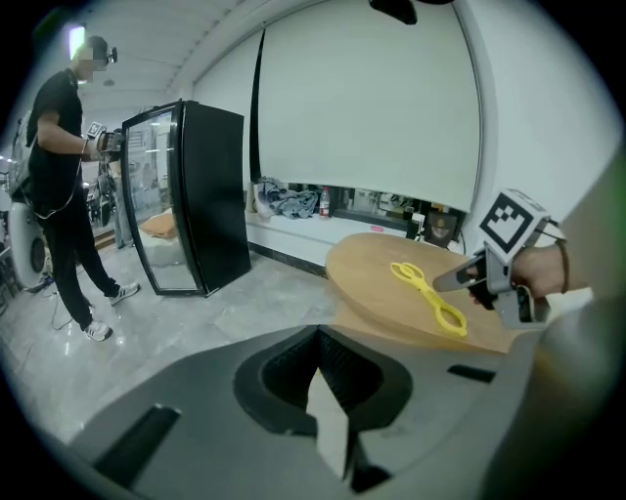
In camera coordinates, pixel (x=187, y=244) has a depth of 62.4 cm.
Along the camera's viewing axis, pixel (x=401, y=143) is 65.5 cm out.
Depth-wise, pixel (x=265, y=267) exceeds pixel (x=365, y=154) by 35.4 cm.
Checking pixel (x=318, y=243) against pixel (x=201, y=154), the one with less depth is pixel (x=201, y=154).
